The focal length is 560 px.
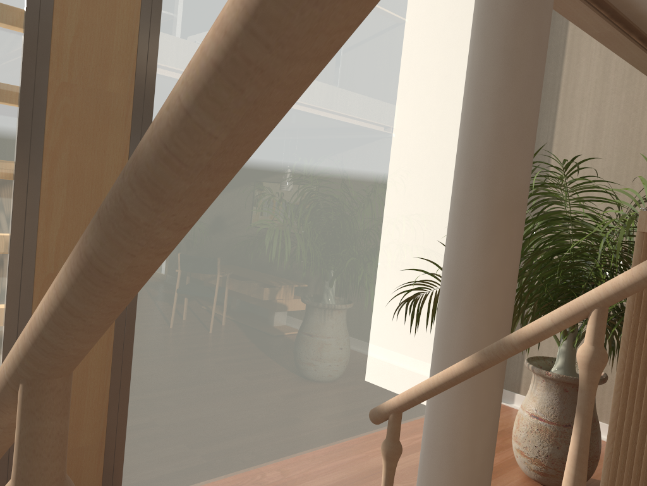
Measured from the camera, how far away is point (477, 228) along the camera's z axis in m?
1.45

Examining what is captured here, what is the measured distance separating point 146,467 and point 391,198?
7.30 ft

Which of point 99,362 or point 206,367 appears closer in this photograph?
point 99,362

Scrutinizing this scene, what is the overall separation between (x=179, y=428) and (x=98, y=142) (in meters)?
1.50

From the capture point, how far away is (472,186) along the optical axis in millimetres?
1463

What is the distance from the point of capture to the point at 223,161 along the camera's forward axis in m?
0.22

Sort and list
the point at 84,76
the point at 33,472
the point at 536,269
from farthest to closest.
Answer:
the point at 536,269 > the point at 84,76 > the point at 33,472

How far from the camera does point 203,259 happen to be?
114 inches

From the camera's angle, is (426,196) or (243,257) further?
(426,196)

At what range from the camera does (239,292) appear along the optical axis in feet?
10.1

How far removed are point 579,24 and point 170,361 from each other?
2396 millimetres

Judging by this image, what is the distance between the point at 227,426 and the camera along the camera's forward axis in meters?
3.12

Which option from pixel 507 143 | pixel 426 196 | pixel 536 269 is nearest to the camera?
pixel 507 143

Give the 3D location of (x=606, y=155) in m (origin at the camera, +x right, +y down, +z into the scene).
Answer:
(2.23, -0.69, 4.42)

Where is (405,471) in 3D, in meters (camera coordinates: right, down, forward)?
(0.51, 1.41, 3.45)

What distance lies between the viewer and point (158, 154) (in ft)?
0.73

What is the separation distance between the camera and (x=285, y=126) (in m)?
3.15

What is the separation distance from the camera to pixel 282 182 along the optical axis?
3182 mm

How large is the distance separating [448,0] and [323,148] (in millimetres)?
1602

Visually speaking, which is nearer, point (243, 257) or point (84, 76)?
point (84, 76)

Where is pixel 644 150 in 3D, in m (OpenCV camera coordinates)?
(2.42, -0.69, 4.22)

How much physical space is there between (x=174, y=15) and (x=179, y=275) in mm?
1240

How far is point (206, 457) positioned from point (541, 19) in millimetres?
2665
